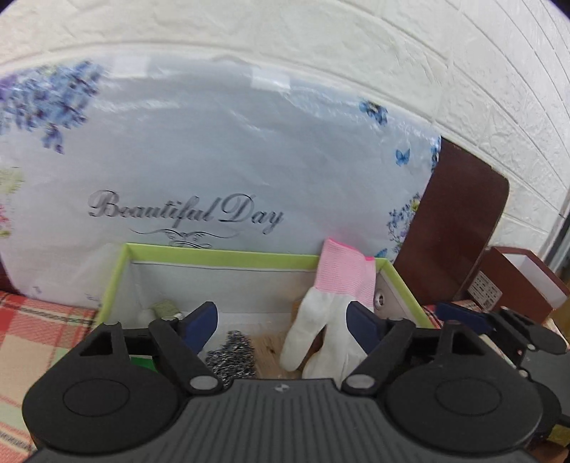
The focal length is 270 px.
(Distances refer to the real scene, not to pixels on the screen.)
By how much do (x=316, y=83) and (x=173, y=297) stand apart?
0.796ft

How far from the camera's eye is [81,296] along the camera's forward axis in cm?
23.3

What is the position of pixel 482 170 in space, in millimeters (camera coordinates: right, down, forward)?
(262, -92, 263)

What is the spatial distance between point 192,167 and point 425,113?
0.240m

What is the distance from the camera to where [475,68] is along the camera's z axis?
7.93 inches

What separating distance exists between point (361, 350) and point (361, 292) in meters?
0.057

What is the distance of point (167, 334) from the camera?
8.2 centimetres

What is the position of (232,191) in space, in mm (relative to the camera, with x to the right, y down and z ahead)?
(-40, -40, 211)

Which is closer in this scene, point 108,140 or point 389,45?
point 108,140

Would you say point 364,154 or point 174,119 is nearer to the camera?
point 174,119

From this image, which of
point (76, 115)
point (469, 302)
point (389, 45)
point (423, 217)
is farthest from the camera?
point (469, 302)

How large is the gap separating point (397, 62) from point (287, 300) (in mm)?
276

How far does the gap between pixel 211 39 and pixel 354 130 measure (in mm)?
141

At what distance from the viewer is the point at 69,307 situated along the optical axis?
0.753 ft

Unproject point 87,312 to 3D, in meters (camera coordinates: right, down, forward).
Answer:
(-0.222, 0.081, 0.235)

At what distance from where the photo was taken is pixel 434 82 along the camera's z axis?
0.685ft

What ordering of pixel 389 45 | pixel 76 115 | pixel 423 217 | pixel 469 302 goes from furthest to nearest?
pixel 469 302
pixel 423 217
pixel 389 45
pixel 76 115

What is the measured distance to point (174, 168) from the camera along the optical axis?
0.188m

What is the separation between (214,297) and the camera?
0.267 m

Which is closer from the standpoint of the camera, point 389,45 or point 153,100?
point 153,100

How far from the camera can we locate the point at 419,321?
0.224 m

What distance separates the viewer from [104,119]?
0.491 feet

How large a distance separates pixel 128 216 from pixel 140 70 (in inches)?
4.74
